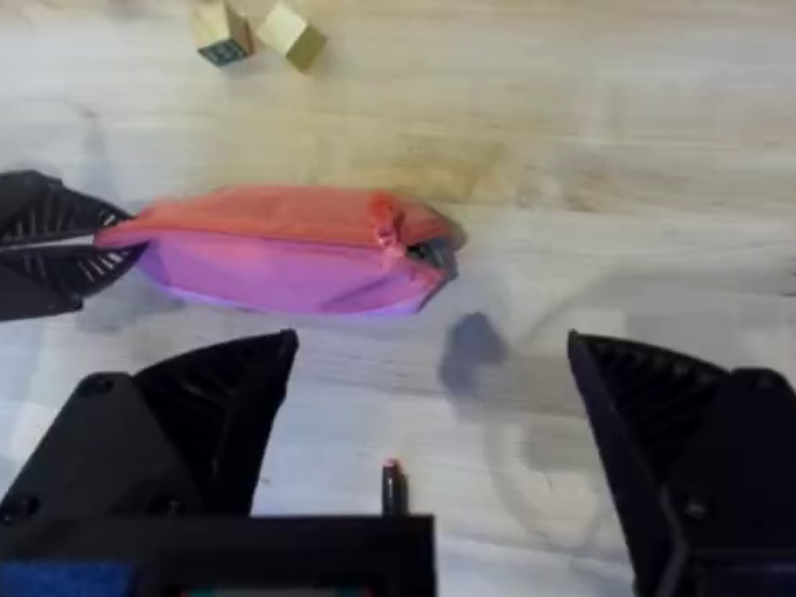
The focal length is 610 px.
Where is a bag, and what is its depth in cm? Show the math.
Location: (289, 249)
Opposite edges: (96, 243), (441, 254)
Span in pixels = √((441 - 96)² + (254 - 243)²) = 345 px
Actual span ≈ 21.5 cm
Distance from the camera = focal length · actual span / span in pixels = 610 · 21.5 / 345 = 38.0 cm
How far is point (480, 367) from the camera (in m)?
0.414
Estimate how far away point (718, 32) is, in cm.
39.8
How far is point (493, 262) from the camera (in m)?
0.417
